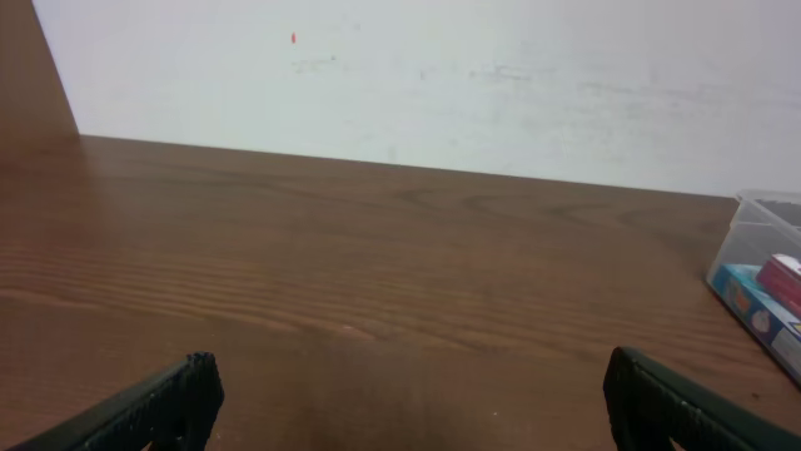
Input: is the blue box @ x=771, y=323 more right than the gripper fingers
(yes/no)
Output: Yes
Input: Advance the TCP 40 cm along its approach direction: would it remain short of the blue box? (yes/no)
Output: No
